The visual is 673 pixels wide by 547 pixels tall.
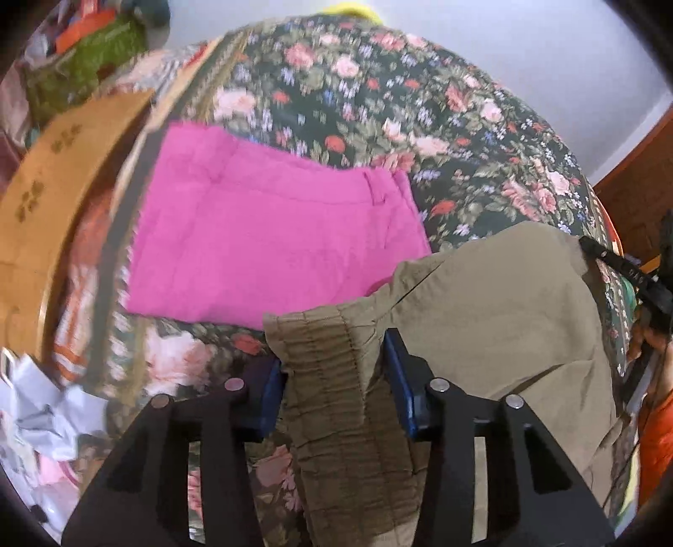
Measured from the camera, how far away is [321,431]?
0.100 m

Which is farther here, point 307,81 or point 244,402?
point 307,81

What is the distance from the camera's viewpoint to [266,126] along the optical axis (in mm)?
232

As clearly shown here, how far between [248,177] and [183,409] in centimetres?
18.6

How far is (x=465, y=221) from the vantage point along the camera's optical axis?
17.8cm

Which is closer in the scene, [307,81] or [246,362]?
[246,362]

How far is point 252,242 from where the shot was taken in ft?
0.619

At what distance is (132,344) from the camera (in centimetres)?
13.9

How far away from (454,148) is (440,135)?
0.038 meters

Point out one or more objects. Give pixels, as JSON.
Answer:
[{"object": "wooden board", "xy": [46, 198]}]

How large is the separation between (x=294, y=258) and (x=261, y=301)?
0.139ft

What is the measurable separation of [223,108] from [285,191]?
13.3 centimetres

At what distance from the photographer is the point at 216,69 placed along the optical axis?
0.799 feet

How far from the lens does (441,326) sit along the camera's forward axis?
127 millimetres

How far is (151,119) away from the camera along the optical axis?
22.9 cm

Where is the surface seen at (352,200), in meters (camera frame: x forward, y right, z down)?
(0.233, 0.013, -0.065)

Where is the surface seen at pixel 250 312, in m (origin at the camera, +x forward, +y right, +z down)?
(0.178, -0.064, 0.030)

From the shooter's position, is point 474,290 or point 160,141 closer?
point 474,290
